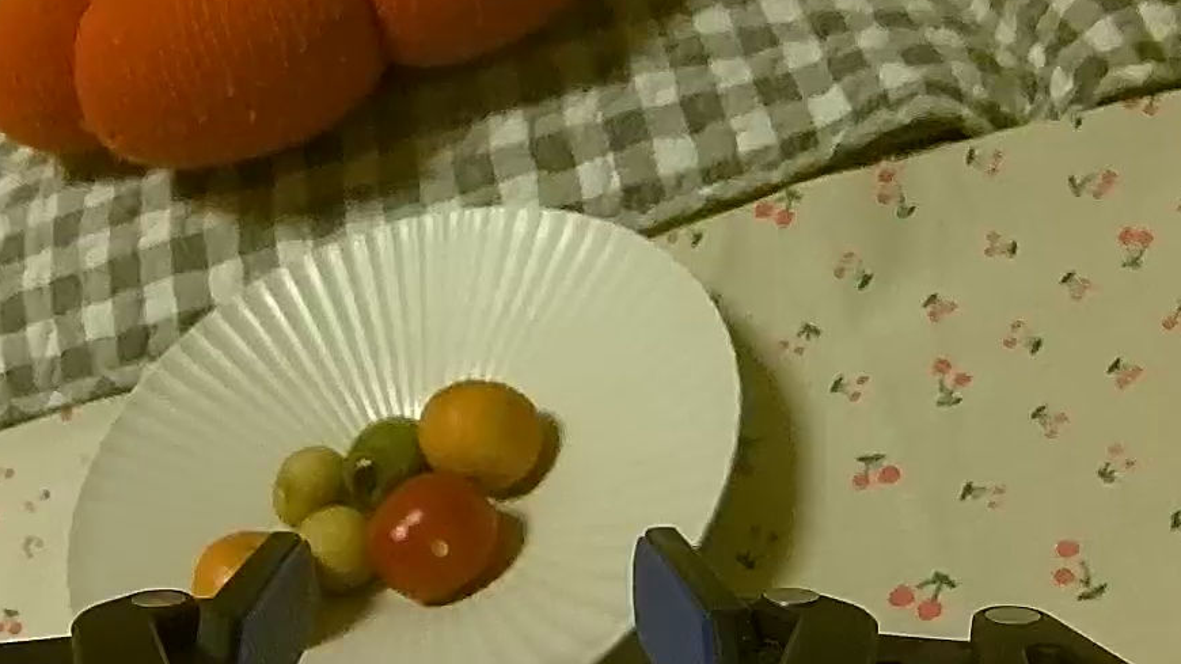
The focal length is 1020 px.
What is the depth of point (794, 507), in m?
0.27
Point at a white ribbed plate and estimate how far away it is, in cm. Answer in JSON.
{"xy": [559, 306], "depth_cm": 32.7}
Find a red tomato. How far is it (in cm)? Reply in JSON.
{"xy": [432, 532], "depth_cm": 26.8}
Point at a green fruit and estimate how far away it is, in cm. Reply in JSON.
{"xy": [387, 452], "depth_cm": 29.8}
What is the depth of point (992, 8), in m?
0.40
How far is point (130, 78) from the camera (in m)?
0.36
